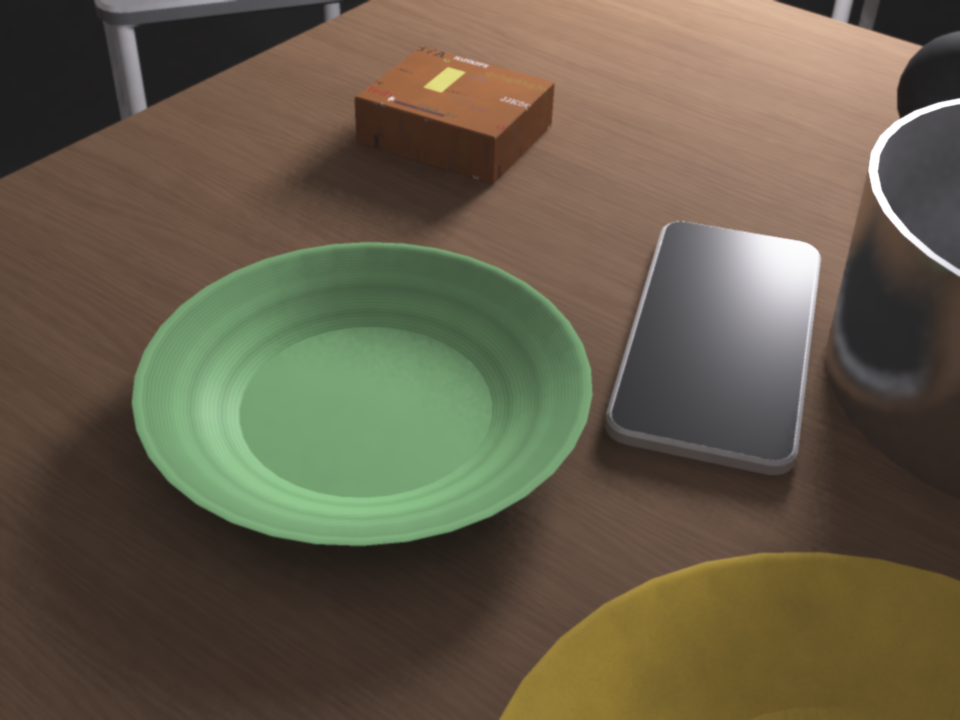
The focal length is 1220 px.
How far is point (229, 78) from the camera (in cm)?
72.4
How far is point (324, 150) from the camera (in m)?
0.664
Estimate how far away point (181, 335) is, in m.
0.510
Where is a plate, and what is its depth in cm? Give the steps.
Pixel: (362, 393)
Edges: (133, 409), (590, 378)
Apparent size = sqrt((590 - 133)^2 + (409 - 378)^2) = 458 px
True size ≈ 18.0 cm
Depth = focal length * true size / apparent size = 1220 * 18.0 / 458 = 47.9 cm
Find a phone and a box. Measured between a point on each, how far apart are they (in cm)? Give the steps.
Phone: pixel (719, 349), depth ≈ 53.0 cm
Box: pixel (454, 113), depth ≈ 64.1 cm
Difference across the image ≈ 17.2 cm
Depth difference = 64.1 - 53.0 = 11.1 cm
Distance = sqrt(difference across the image^2 + depth difference^2) = sqrt(17.2^2 + 11.1^2) = 20.5 cm
